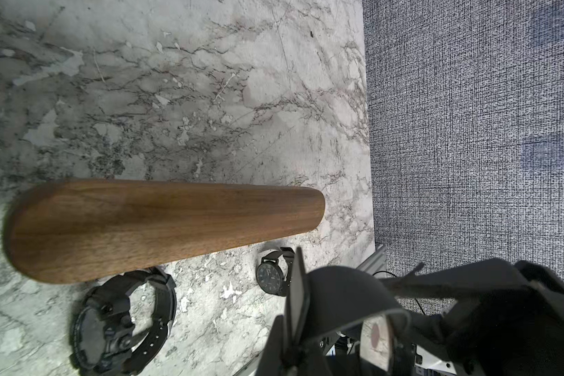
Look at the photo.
Where does the chunky black watch at column 120, row 327 sit, left or right, with respect to the gripper? Reply in plain English.

Going by the photo, left.

Where does the slim watch at column 273, row 275 sit, left or right, with respect to the gripper? Reply in plain English.

Going by the photo, left.

In the tool frame, what's the up-or-down component of the offset to the chunky black watch at column 120, row 327 from the tool axis? No need to be exact. Reply in plain English.

Shift 5 cm down to line up.

How deep is the slim watch at column 273, row 275 relative to the fingertips, in the gripper's pointing direction? No need to be exact. Reply in plain English.

Looks like 16 cm.

how far do the fingers have to go forward to get to the chunky black watch at column 120, row 327
No need to be exact. Reply in plain English.

Close to 4 cm.

